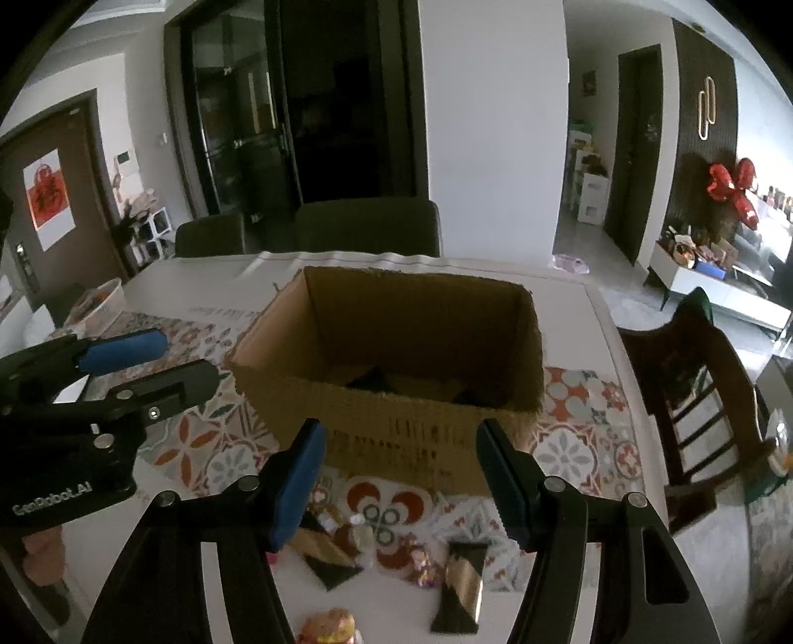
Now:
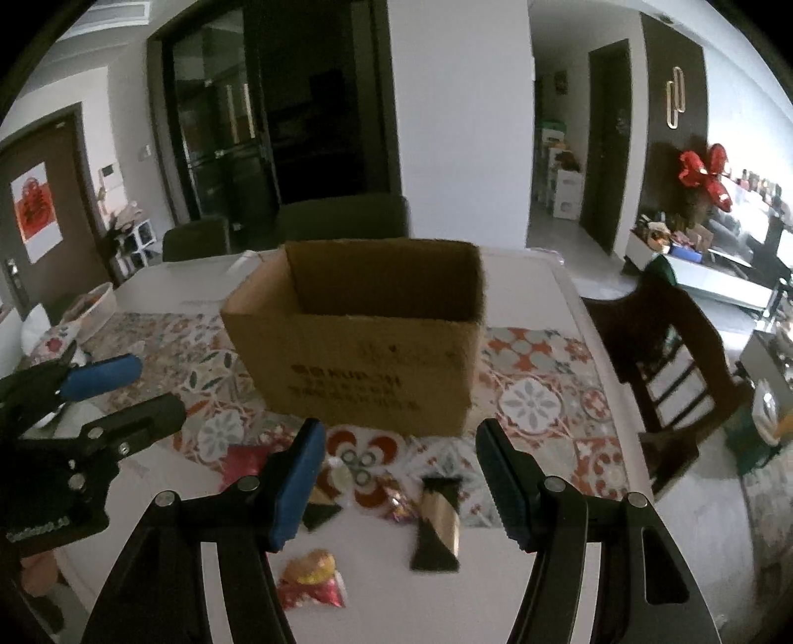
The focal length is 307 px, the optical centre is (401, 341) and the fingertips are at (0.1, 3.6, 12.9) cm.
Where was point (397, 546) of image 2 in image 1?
[418, 609]
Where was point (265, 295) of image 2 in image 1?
[280, 336]
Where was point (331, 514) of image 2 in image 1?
[352, 575]
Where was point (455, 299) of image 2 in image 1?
[499, 354]
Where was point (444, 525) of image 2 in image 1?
[468, 591]
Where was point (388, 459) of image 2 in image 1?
[413, 518]
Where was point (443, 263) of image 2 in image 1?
[489, 310]
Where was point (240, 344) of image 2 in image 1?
[253, 396]
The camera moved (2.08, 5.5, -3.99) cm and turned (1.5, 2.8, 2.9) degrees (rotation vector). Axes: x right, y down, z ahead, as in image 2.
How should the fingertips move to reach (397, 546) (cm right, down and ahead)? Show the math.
In image 1: (418, 609)
Lens distortion: too large to triangulate
Estimated depth ~ 21.9 cm
Right of the camera ~ -0.4 cm
Down from the camera ~ 17.6 cm
Offset = (right, down, depth) - fingertips = (-0.4, 17.6, 21.9) - (0.1, 3.6, 12.9) = (-0.5, 14.0, 9.0) cm
Would closing now pinch that exact spot? no
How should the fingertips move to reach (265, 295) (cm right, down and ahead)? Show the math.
In image 1: (280, 336)
Lens distortion: too large to triangulate
Estimated depth ~ 31.3 cm
Right of the camera ~ -15.1 cm
Down from the camera ~ -5.1 cm
Offset = (right, down, depth) - fingertips = (-15.1, -5.1, 31.3) - (0.1, 3.6, 12.9) = (-15.2, -8.7, 18.4) cm
Would closing now pinch that exact spot? no
